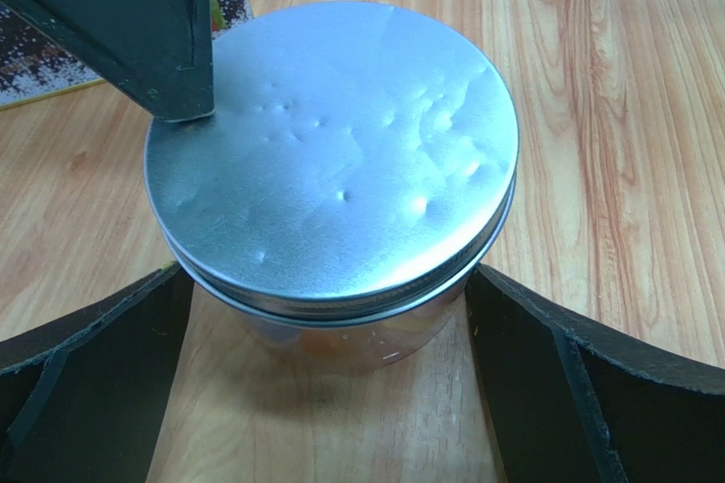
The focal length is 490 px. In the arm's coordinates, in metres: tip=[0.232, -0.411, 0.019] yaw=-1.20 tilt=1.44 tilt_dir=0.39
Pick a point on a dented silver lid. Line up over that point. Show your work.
Dented silver lid: at (339, 145)
Where the gripper would land: (328, 279)
Error right in the picture ≈ 0.011 m
Error up in the picture ≈ 0.002 m
Picture right, in the arm's axes = (cos(yaw), sin(yaw)) = (cos(-1.20), sin(-1.20)) = (0.362, -0.932)
Picture up, in the arm's axes = (-sin(yaw), cos(yaw)) = (0.932, 0.362)
Move = error right × picture right + error up × picture up = 0.011 × (0.362, -0.932) + 0.002 × (0.932, 0.362) = (0.006, -0.010) m
New position = tip + move = (0.232, -0.411) + (0.006, -0.010) = (0.238, -0.421) m
Distance to move = √(0.006² + (-0.010)²) = 0.012 m
Lined up to begin with (within 0.02 m)? 0.012 < 0.02, so yes
